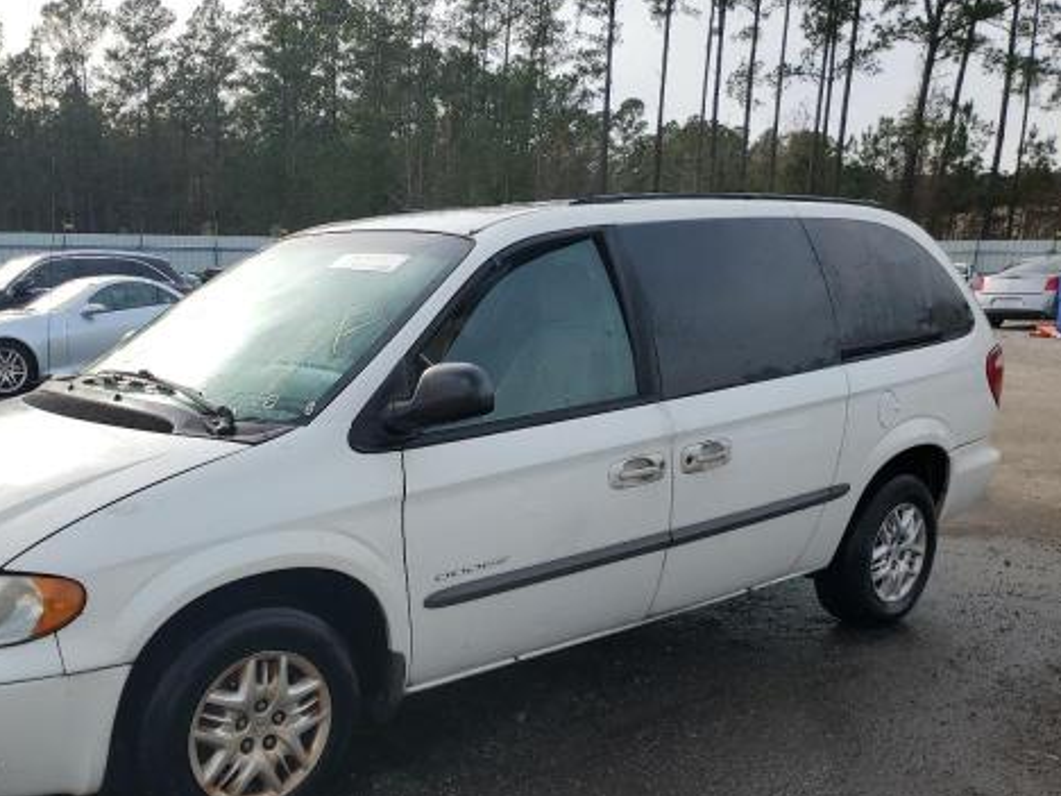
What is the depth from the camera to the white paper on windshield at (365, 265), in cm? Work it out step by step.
Edges: (332, 263), (406, 263)
Actual span across the line of sight ≈ 26.0 cm
Apparent span = 406 - 332 = 74 px
Focal length ≈ 1120 px
Distance from the camera = focal length · actual span / apparent span = 1120 · 26.0 / 74 = 393.5 cm
